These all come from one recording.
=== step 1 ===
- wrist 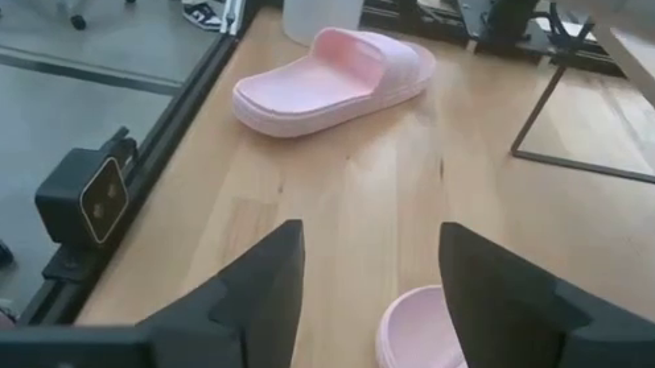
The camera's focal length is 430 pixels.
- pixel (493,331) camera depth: 8 cm.
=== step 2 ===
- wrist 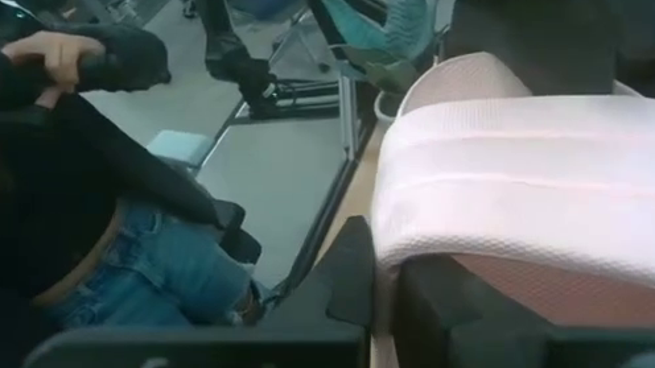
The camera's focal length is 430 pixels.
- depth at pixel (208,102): 316 cm.
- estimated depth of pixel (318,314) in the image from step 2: 6 cm.
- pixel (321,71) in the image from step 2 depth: 264 cm.
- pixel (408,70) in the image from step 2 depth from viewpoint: 50 cm.
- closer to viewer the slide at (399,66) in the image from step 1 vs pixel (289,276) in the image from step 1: Pixel (289,276) in the image from step 1.
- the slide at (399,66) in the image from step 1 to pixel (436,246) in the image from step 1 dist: 19 cm.
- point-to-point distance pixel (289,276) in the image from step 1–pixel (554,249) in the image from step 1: 33 cm.
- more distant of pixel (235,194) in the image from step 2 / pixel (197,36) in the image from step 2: Pixel (197,36) in the image from step 2.
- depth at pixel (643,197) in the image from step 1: 42 cm.
